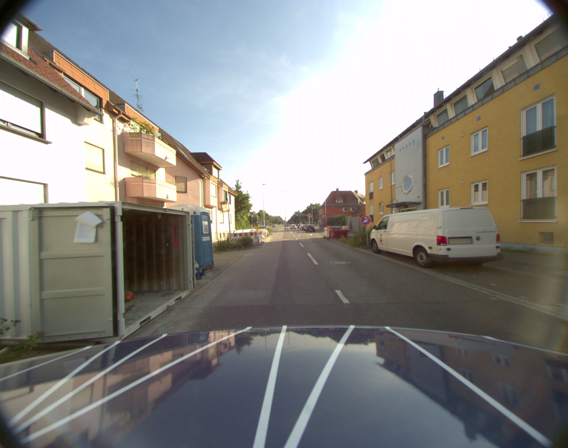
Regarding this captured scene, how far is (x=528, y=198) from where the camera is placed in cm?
888

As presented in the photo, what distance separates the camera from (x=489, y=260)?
5.66m

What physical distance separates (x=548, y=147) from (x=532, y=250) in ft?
13.9

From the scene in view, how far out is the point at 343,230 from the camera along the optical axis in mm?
19684

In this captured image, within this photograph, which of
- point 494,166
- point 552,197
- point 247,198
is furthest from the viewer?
point 247,198

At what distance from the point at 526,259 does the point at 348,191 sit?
49378 millimetres

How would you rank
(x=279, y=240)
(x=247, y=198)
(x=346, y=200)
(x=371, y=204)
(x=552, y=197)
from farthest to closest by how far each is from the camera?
1. (x=346, y=200)
2. (x=247, y=198)
3. (x=371, y=204)
4. (x=279, y=240)
5. (x=552, y=197)

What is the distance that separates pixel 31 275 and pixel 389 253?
972 centimetres

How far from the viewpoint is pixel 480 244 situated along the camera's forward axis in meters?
5.63

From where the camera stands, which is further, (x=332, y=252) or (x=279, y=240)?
(x=279, y=240)

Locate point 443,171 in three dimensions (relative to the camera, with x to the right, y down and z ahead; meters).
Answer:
(10.47, -3.64, 13.22)

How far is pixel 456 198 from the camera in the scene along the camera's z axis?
40.2 ft

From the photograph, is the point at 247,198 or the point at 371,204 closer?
the point at 371,204

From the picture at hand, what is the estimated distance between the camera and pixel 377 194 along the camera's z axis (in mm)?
22689

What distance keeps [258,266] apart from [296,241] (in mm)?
11112

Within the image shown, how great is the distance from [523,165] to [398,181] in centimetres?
896

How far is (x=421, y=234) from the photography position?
21.3ft

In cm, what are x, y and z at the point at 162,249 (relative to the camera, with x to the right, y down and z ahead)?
(-276, 52, 450)

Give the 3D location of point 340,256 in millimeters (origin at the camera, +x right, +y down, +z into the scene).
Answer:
(2768, 1521, 9950)

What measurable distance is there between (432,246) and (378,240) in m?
3.43

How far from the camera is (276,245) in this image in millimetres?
15464

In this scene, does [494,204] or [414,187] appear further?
[414,187]

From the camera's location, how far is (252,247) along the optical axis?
13.9 m
